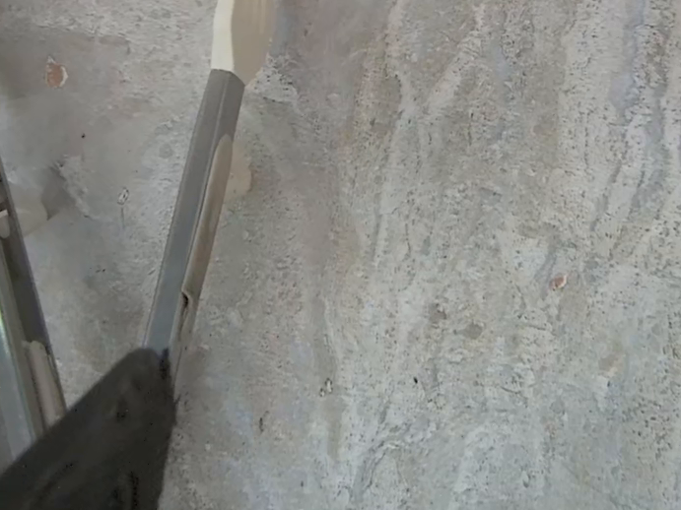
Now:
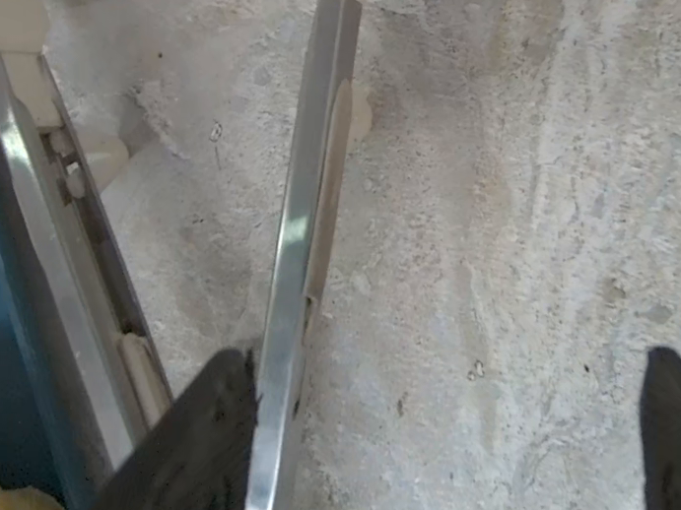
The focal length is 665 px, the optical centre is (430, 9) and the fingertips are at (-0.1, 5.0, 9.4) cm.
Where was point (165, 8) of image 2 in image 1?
[91, 99]
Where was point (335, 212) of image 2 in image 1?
[212, 235]
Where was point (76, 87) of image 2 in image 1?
[9, 161]
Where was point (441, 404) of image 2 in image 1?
[296, 419]
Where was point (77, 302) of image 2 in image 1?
out of view
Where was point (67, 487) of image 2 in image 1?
out of view
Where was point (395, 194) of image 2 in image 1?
[266, 242]
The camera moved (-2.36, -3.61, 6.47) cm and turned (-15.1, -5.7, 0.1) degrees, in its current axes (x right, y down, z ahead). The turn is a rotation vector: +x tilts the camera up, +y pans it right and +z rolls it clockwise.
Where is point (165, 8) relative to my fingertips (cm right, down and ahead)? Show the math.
Match in image 1: (91, 99)
Lens distortion: small, but non-square pixels can throw off triangulation
Depth: about 19.9 cm
Right of the camera = (x - centre x) * depth / focal length = (165 - 430) * 19.9 / 665 = -7.9 cm
Down from the camera = (y - centre y) * depth / focal length = (8 - 9) * 19.9 / 665 = 0.0 cm
From the fingertips = (right, down, depth) - fingertips = (-7.9, 0.0, 19.9) - (-0.1, 5.0, 9.4) = (-7.8, -5.0, 10.5) cm
Between the fingers? no
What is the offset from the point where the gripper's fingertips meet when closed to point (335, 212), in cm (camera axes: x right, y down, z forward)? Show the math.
Match in image 1: (212, 235)
Lens distortion: small
Corrected for the turn = (212, 235) rotated by (15.1, 5.7, -0.1) degrees = (293, 49)
Shift in y = 49 - 212 = -163 px
Pixels from centre = 49 - 9 = 40 px
Depth = (focal length * move down - pixels from centre * move ahead) / shift = (665 * (-3.61) - 40 * 6.47) / (-163) = (-2400.65 - 258.8) / (-163) = -2659.45 / (-163) = 16.3 cm
Right of the camera: about -2.3 cm
Down from the camera: about 4.6 cm
From the fingertips = (right, down, depth) - fingertips = (-2.3, 4.6, 16.3) - (-0.1, 5.0, 9.4) = (-2.2, -0.4, 6.9) cm
Between the fingers? no
